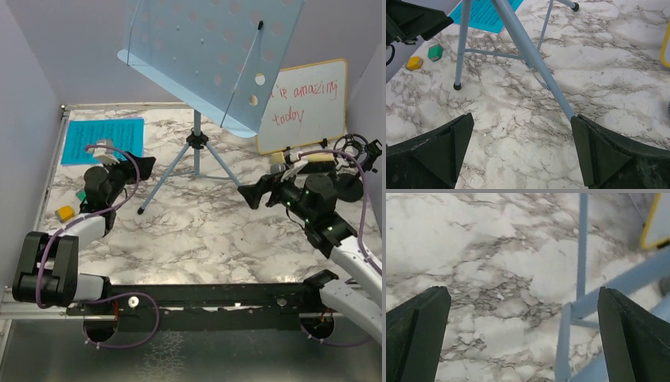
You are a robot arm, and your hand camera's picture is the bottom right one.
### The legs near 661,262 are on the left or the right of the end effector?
Right

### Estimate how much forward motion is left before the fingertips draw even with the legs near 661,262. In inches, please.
Approximately 2.3 in

